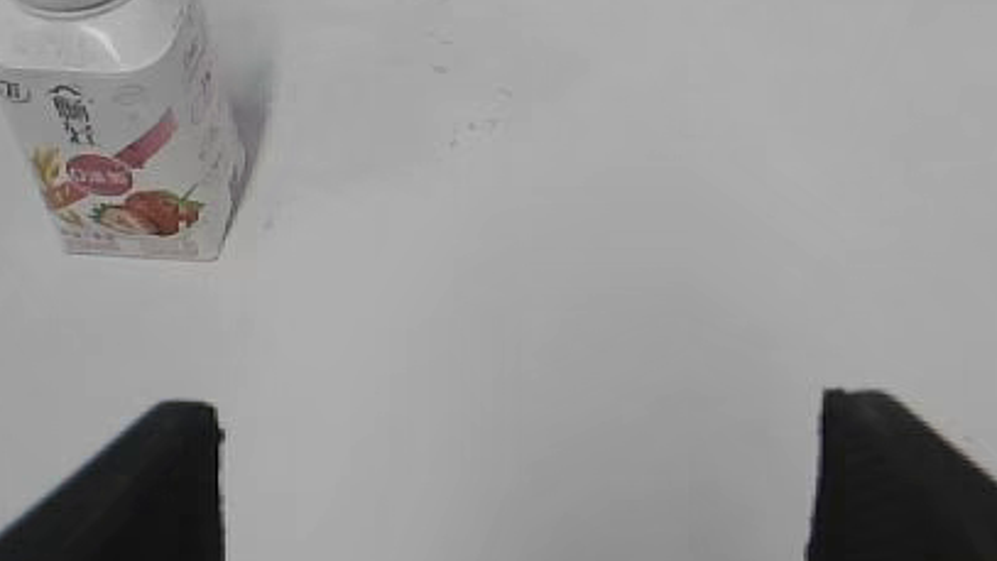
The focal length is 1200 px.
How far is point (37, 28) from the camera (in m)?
0.342
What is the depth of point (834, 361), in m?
0.398
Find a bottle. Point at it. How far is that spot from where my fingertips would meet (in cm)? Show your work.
Where the fingertips would meet: pixel (525, 487), depth ≈ 12.1 cm
Bottle: pixel (118, 121), depth ≈ 35.9 cm
Forward = object depth − fingertip depth = 35.9 − 12.1 = 23.8 cm
Right of the fingertips ≈ -12.3 cm
Down from the fingertips ≈ -5.9 cm
Straight-line distance = √(forward² + right² + down²) = √(23.8² + (-12.3)² + (-5.9)²) = 27.4 cm
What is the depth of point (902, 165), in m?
0.449
